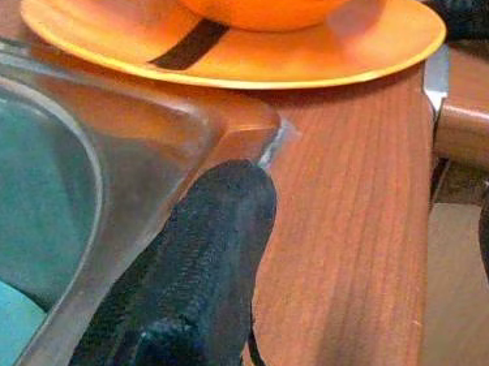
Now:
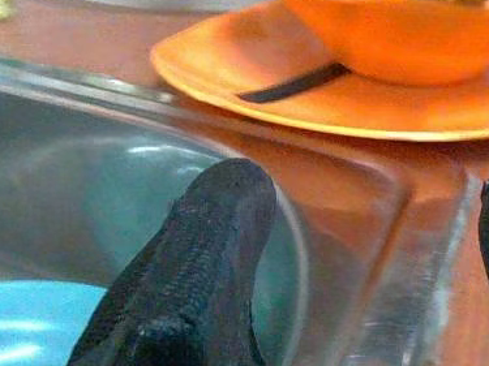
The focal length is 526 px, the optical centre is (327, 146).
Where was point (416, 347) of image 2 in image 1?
hidden
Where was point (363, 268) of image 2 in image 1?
[159, 205]
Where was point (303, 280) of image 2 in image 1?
[94, 217]
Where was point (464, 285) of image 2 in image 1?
hidden
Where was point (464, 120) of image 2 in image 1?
[284, 69]
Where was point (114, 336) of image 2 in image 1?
on the gripper
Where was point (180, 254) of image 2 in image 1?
on the gripper
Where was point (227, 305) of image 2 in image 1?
on the gripper
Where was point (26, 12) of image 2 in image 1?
out of view
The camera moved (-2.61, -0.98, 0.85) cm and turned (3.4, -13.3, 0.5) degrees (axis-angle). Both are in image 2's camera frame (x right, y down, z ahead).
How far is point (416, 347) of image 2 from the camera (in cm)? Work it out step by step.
Same point in image 1: hidden, so can't triangulate
Depth ≈ 14.6 cm
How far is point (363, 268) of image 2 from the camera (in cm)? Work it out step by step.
Same point in image 1: (159, 205)
Lens distortion: small
Without the rotation = (159, 205) rotated by (-3.4, 13.3, -0.5) degrees = (286, 235)
Disparity in x = 286 - 363 = -77 px
Pixels from centre = 286 - 327 = -41 px
Depth = (focal length * move right - pixels from centre * move ahead) / disparity = (526 * (-2.61) - (-41) * 0.85) / (-77) = (-1372.86 - (-34.85)) / (-77) = -1338.01 / (-77) = 17.4 cm
